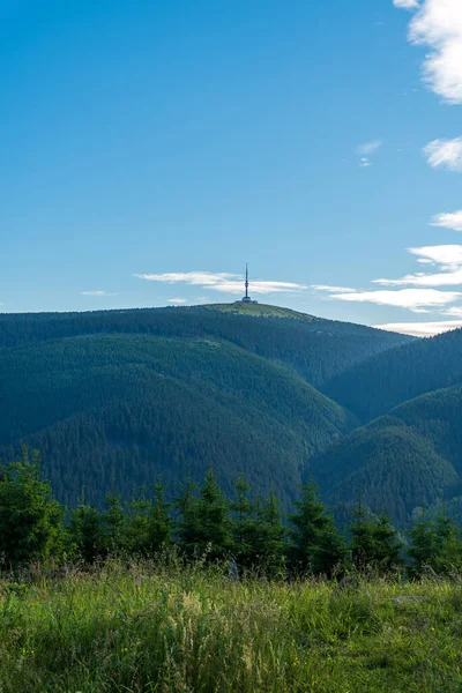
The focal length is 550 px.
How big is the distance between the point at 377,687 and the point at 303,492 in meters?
31.1

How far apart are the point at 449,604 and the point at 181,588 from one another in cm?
353

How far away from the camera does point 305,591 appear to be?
812cm

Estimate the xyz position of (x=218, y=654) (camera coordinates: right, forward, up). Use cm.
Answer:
(-11, 515, -290)

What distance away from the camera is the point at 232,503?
29328 millimetres

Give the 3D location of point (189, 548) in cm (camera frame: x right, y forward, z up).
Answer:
(-192, 2559, -945)

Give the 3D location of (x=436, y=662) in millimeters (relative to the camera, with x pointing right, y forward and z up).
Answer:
(2116, 5633, -3260)

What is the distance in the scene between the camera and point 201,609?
235 inches

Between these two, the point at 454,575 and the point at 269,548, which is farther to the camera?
the point at 269,548

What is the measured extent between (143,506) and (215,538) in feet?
31.4

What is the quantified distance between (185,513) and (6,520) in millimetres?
8668

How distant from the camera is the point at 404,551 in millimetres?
35594

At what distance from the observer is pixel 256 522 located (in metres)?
30.2

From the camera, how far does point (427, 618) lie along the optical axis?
266 inches

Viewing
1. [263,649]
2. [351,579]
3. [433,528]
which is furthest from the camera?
[433,528]

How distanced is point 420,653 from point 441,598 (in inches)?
71.6

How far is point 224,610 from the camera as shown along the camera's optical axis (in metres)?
6.06

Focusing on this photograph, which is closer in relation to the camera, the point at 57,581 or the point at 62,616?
the point at 62,616

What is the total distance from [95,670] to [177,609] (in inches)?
40.6

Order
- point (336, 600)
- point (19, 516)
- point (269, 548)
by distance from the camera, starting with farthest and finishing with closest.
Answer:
point (269, 548)
point (19, 516)
point (336, 600)

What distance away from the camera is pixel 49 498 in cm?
2675

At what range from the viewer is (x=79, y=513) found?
31.2 meters
